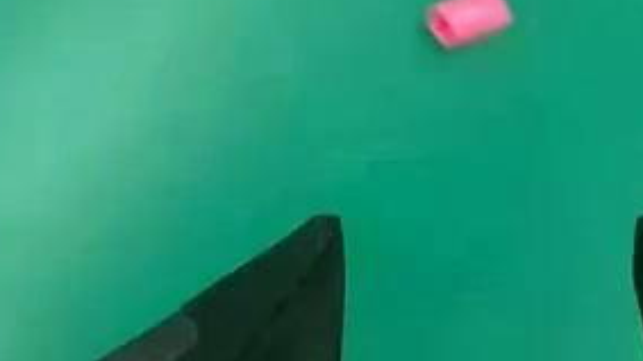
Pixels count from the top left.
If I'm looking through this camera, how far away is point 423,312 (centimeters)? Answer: Close to 20.8 centimeters.
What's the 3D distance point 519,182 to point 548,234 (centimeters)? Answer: Looks like 1.8 centimeters.
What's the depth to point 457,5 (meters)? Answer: Maybe 0.210 meters.
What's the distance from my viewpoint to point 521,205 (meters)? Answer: 0.214 meters or so.
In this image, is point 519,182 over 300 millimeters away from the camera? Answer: no
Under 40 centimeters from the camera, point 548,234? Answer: yes
